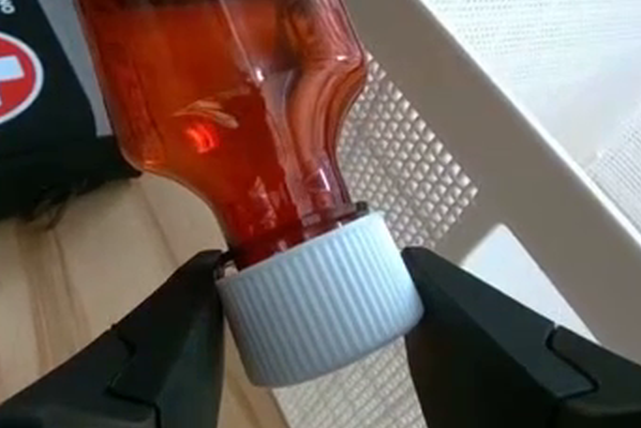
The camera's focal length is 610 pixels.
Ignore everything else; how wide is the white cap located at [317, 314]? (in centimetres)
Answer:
1.8 cm
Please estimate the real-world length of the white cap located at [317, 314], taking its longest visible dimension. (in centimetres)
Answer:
2.7 cm
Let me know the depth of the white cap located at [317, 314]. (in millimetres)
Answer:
86 mm
